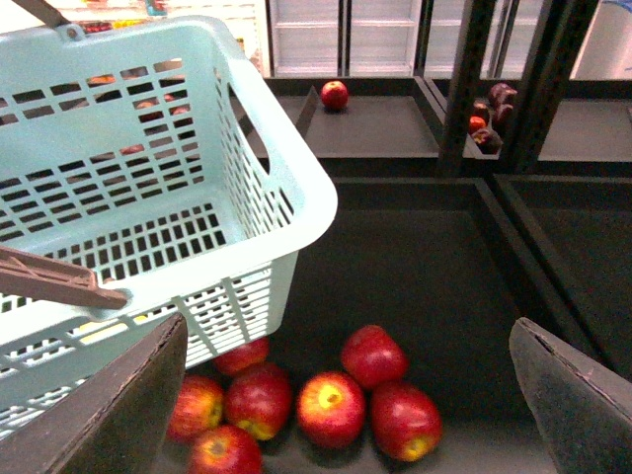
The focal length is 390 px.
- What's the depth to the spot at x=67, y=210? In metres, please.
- approx. 0.416 m
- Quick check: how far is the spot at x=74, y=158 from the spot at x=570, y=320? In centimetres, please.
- approx. 63.4 cm
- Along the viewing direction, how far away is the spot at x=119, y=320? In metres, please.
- approx. 0.202 m
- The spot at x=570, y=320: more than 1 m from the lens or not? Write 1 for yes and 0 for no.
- 0
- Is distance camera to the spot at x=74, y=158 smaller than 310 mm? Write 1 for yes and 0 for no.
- 0
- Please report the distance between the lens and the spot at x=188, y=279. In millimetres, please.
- approx. 189 mm
